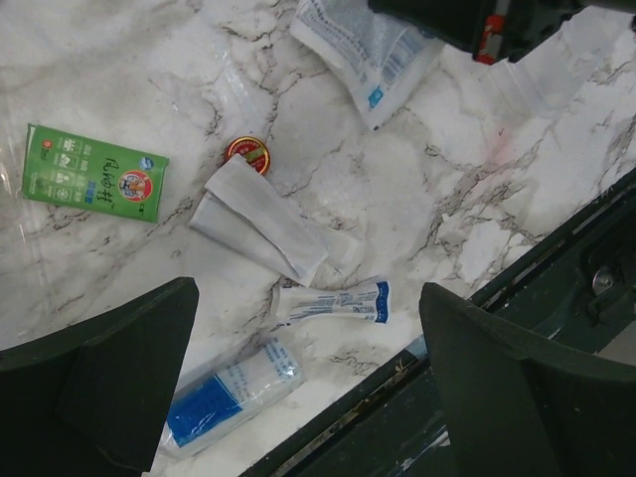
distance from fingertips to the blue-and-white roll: 104 millimetres.
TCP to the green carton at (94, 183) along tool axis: 57 millimetres.
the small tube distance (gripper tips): 107 millimetres.
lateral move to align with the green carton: 100 millimetres left.
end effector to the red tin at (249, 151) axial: 101 millimetres.
